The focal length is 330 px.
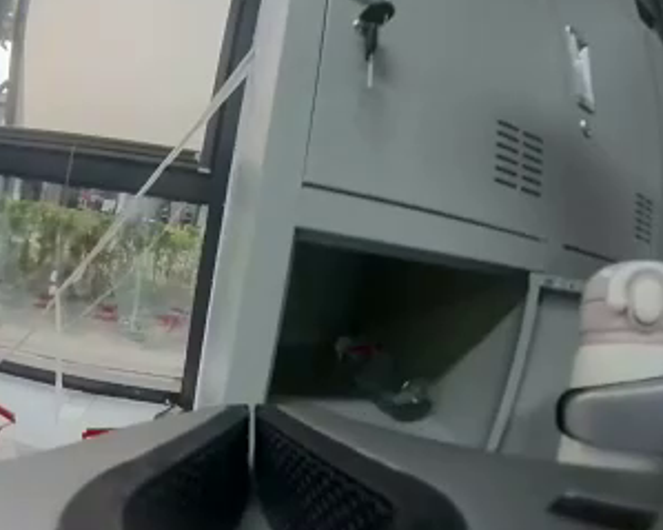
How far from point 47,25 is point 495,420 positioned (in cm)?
139.1

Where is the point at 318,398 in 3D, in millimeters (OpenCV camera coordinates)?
(-14, 194, 478)

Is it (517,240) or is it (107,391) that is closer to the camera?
(517,240)

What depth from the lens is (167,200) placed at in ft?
2.762

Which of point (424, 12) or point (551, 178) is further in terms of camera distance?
point (551, 178)

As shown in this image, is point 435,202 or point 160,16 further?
point 160,16

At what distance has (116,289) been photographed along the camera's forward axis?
0.824m

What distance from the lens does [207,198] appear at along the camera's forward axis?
33.34 inches

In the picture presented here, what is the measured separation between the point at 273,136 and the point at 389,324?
1.421 feet

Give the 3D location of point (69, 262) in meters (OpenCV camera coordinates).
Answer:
(-0.730, 0.005, 0.758)

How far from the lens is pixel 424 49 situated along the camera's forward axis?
0.841ft

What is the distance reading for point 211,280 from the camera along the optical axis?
2.853 feet

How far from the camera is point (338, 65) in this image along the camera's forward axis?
0.754 feet

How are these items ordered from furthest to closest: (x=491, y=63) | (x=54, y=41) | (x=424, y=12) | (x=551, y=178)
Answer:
(x=54, y=41) → (x=551, y=178) → (x=491, y=63) → (x=424, y=12)

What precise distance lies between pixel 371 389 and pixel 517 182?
1.067 ft

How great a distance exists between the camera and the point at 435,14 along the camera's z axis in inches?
10.22

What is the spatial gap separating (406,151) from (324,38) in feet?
0.351

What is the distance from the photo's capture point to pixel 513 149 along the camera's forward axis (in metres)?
0.297

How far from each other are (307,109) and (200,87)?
80.6 centimetres

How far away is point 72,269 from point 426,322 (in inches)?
35.65

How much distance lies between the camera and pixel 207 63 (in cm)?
82.9

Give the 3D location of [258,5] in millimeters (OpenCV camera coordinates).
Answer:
(-180, -774, 815)

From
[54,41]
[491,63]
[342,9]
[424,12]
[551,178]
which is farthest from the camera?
[54,41]
